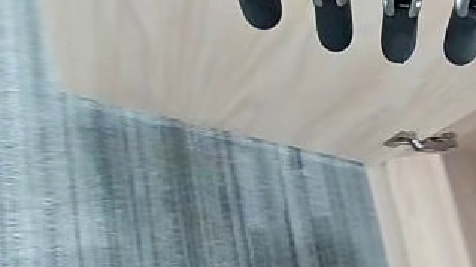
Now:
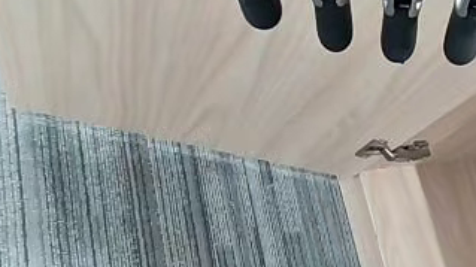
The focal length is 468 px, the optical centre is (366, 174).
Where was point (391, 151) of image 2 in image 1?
[420, 142]
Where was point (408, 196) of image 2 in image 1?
[433, 183]
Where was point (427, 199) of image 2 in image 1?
[452, 187]
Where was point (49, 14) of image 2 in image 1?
[105, 10]
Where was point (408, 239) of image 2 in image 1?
[432, 226]
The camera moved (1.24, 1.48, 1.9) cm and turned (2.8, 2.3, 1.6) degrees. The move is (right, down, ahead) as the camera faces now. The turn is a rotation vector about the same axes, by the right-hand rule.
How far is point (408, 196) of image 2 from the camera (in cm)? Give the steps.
Same point in image 1: (433, 183)
Lens distortion: small
Corrected for the turn = (433, 183) rotated by (-2.8, -2.3, -1.6) degrees = (415, 204)
Shift in y = 204 - 196 = 8 px, too small to triangulate
Estimated depth ≈ 69.8 cm
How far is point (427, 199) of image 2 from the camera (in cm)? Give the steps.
Same point in image 1: (452, 187)
Lens distortion: small
Corrected for the turn = (452, 187) rotated by (-2.8, -2.3, -1.6) degrees = (434, 208)
Shift in y = 208 - 199 = 9 px, too small to triangulate
Estimated depth ≈ 71.3 cm
